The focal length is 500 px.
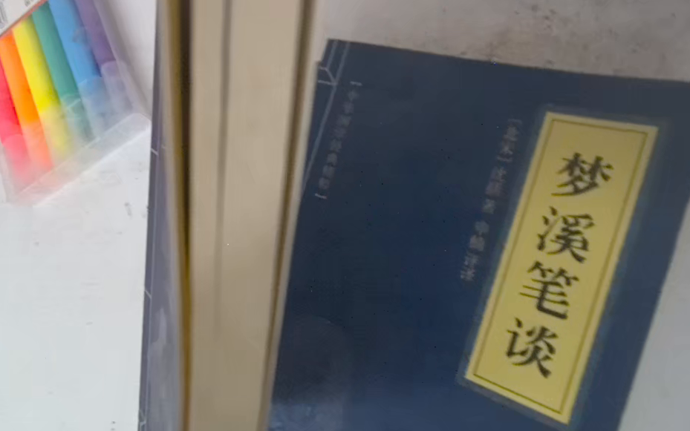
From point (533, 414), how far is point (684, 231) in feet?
0.27

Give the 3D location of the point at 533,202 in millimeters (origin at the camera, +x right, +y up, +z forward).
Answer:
(59, 4, 194)

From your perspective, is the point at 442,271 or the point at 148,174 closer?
the point at 442,271

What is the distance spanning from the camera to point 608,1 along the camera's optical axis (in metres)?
0.23

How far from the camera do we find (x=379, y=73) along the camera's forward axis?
209 millimetres

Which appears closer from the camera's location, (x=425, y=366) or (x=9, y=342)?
(x=425, y=366)

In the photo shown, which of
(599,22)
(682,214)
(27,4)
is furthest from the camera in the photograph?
(27,4)

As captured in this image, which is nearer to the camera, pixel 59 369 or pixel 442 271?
pixel 442 271

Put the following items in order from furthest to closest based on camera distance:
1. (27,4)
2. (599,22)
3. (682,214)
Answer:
(27,4) → (599,22) → (682,214)

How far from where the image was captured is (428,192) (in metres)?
0.20

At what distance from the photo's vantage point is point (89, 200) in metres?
0.25

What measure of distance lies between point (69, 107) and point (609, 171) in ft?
0.79

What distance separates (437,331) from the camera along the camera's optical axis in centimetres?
19.4

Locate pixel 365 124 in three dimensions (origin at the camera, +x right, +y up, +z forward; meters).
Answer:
(0.006, 0.034, 0.207)

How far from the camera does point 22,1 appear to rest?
0.26 meters

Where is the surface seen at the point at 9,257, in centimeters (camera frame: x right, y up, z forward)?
(-19.3, -2.3, 25.0)

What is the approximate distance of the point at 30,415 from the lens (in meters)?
0.24

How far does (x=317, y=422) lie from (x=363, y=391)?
0.071ft

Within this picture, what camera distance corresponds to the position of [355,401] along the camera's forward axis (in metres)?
0.20

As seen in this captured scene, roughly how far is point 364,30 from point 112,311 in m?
0.18

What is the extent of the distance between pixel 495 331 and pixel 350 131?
0.08m

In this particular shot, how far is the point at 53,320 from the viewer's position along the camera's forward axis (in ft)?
0.80

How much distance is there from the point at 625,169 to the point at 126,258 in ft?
0.68
